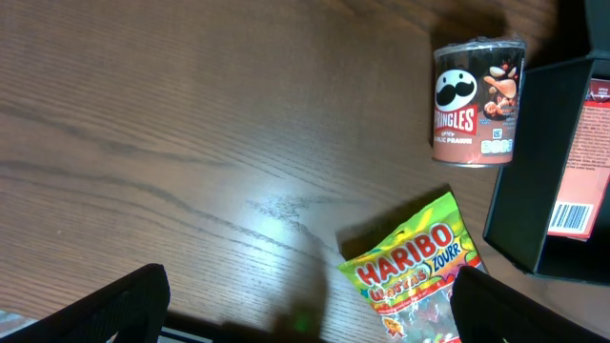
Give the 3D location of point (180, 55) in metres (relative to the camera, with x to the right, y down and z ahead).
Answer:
(-0.132, -0.122, 0.321)

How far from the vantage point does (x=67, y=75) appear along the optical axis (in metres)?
0.333

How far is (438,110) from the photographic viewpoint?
279mm

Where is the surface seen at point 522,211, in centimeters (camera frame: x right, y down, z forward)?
(19.7, 3.6, 28.0)

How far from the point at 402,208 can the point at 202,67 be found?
0.261 metres

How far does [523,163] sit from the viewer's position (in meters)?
0.285

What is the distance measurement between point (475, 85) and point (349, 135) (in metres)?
0.125

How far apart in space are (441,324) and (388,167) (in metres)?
0.184

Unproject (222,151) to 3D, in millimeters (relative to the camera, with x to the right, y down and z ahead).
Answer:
(-92, -23, 338)

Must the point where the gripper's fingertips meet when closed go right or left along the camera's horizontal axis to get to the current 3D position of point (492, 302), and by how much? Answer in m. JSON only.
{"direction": "right", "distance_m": 0.046}

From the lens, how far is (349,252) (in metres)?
0.352

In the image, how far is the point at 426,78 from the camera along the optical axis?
0.311 meters

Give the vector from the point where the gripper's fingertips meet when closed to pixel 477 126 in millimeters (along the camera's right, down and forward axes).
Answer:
(142, -72, 158)

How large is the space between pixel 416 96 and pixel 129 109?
307 mm

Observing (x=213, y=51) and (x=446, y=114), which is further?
(x=213, y=51)

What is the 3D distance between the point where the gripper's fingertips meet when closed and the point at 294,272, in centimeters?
28.0

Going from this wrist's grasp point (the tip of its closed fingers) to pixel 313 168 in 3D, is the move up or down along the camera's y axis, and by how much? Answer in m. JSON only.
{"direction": "up", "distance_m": 0.038}

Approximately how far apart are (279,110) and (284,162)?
0.181ft

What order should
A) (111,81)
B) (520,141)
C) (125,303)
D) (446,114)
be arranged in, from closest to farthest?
(125,303) < (446,114) < (520,141) < (111,81)

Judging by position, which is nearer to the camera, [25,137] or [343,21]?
[343,21]

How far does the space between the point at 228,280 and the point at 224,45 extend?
0.871ft

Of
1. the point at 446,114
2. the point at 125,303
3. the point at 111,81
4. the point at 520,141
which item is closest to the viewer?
the point at 125,303

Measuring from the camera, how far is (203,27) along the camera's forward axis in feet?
1.033

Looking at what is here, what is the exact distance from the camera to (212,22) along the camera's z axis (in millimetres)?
313

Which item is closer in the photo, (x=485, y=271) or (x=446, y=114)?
(x=446, y=114)

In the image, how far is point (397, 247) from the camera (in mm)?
327

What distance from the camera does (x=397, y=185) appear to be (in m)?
0.334
